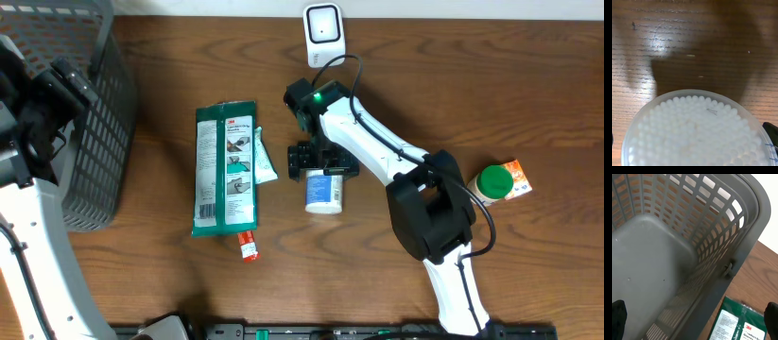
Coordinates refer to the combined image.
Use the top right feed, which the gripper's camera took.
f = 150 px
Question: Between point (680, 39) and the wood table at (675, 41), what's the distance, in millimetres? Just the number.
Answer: 3

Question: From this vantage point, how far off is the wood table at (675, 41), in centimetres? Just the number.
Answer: 9.1

